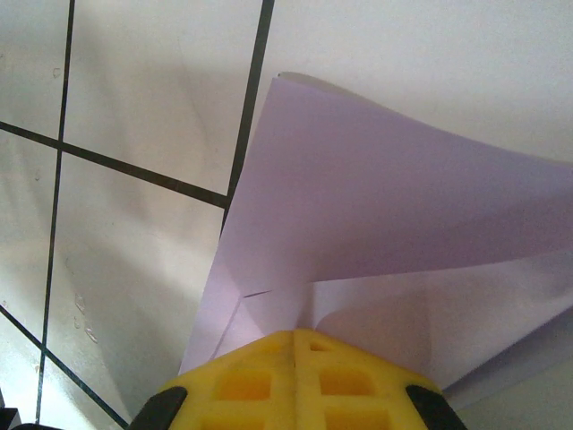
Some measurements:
**By what amount is the spot at pixel x=157, y=363 deeper than the spot at pixel x=311, y=277?**
The spot at pixel x=157, y=363 is 0.037 metres farther back.

**By what amount is the spot at pixel x=281, y=67 deeper than the spot at pixel x=484, y=403?**
The spot at pixel x=281, y=67 is 0.020 metres farther back.

**Check: the spot at pixel x=297, y=202 nearer than 0.071 metres to camera?**
no

**What's the depth of the spot at pixel x=408, y=334 in this frame?**
0.078 metres or so.

**Estimate how far from the lens the spot at pixel x=364, y=303 is.**
Depth: 0.083 metres.

**Based on this photo, what's the distance between the spot at pixel x=157, y=363 and the spot at pixel x=408, y=334?**
Just about 0.093 metres.

**So how far is the spot at pixel x=311, y=277 from the spot at pixel x=297, y=202?**
They're about 0.019 metres apart.

